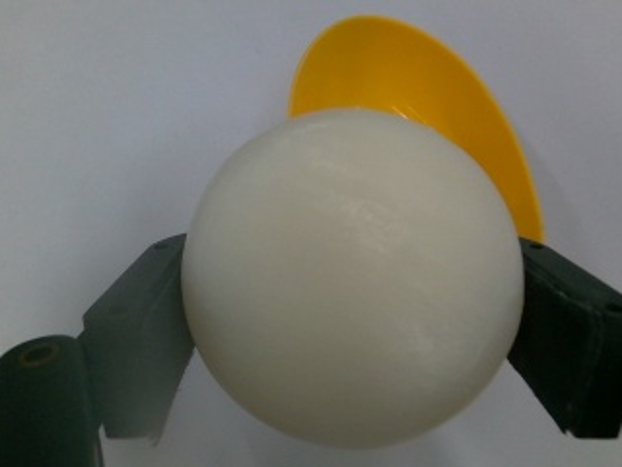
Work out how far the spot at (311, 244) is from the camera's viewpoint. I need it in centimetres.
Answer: 6.8 centimetres
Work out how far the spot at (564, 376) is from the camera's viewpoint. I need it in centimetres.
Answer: 7.4 centimetres
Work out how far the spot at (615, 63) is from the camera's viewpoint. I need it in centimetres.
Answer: 20.4 centimetres
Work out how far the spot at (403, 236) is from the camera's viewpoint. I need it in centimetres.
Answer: 6.8 centimetres
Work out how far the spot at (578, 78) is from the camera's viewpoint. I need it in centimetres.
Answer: 20.3 centimetres
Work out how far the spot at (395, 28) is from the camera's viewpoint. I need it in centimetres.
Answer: 15.3 centimetres
